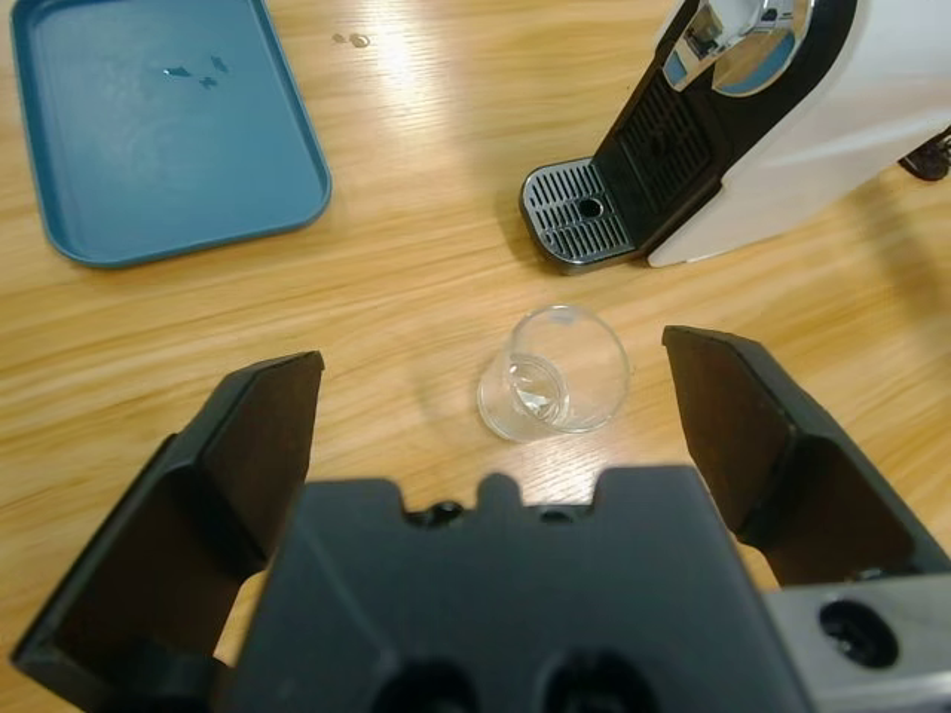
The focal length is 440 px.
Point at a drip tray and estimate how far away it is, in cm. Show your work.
Location: (569, 211)
Endpoints: (549, 166), (595, 266)
Size in the image = √((595 − 549)² + (266 − 166)²) = 110 px
True size ≈ 8.4 cm
Distance = focal length × true size / size in the image = 440 × 8.4 / 110 = 33.6 cm
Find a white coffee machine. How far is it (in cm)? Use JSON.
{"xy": [767, 107], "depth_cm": 21.7}
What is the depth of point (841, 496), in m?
0.069
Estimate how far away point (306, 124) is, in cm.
31.2
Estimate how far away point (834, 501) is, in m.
0.070
